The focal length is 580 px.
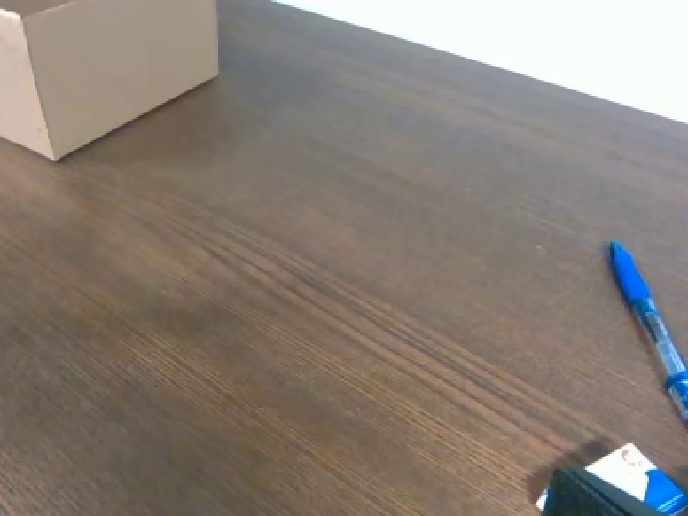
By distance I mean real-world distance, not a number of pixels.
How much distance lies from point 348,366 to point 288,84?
33.5 centimetres

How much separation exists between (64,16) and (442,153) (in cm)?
29.3

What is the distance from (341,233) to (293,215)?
0.036 m

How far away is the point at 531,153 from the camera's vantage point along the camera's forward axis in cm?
49.3

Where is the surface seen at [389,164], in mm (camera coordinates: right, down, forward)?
(33, -72, 455)

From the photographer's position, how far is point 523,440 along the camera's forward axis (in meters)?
0.278

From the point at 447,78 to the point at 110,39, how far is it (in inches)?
12.92

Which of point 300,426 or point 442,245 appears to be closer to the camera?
point 300,426

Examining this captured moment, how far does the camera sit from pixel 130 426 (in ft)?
0.829

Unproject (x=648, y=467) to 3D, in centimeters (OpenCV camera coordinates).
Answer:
(12.8, 8.9, 25.7)

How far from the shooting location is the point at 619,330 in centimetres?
34.4

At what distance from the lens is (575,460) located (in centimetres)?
27.4

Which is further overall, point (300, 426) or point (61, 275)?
point (61, 275)

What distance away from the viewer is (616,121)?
55.2 cm

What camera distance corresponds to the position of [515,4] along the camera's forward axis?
588 millimetres

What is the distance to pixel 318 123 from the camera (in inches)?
19.41

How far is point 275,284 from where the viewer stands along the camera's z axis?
33.7 cm

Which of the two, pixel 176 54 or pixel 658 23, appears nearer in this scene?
pixel 176 54

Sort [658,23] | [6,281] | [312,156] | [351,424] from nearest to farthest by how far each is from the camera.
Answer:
[351,424] → [6,281] → [312,156] → [658,23]

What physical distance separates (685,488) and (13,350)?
12.79 inches

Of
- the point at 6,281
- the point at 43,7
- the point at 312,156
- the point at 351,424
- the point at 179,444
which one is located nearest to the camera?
the point at 179,444

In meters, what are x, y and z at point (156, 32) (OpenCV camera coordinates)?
(-0.148, -0.178, 0.444)

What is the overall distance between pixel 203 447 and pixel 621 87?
0.521 metres
